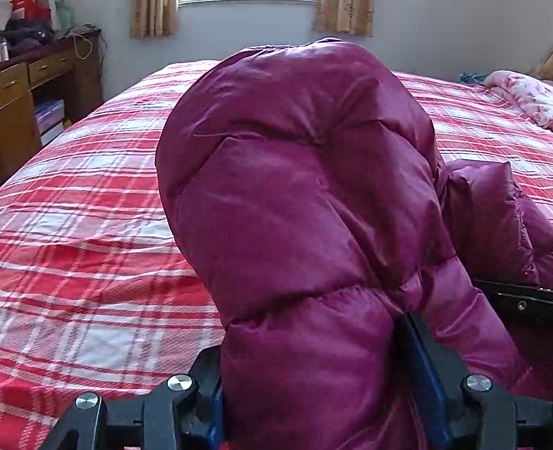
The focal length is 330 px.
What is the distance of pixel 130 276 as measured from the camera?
0.28m

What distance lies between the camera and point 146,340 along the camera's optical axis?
22.7 centimetres

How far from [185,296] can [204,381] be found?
0.19 m

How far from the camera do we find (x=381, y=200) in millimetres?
109

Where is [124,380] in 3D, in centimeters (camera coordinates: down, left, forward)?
(10.6, 11.0, 19.6)

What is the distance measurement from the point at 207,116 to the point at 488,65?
98.32 inches

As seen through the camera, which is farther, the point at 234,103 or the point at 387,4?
the point at 387,4

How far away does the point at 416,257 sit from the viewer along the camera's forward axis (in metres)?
0.11

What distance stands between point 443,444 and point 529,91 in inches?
51.54

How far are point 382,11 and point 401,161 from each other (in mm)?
2165

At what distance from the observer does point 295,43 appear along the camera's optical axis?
75.36 inches

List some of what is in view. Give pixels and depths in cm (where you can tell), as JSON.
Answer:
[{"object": "wooden dresser", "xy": [16, 113]}, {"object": "red plaid bed", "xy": [53, 270], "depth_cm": 27.8}]

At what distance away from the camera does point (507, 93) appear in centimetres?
100.2

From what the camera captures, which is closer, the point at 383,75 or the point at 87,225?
the point at 383,75

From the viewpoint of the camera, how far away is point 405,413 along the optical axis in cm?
8.5

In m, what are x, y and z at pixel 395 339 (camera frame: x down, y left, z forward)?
(0.038, -0.039, 0.100)

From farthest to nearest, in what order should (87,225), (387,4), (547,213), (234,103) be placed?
(387,4)
(547,213)
(87,225)
(234,103)

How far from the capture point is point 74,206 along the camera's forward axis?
1.211 ft
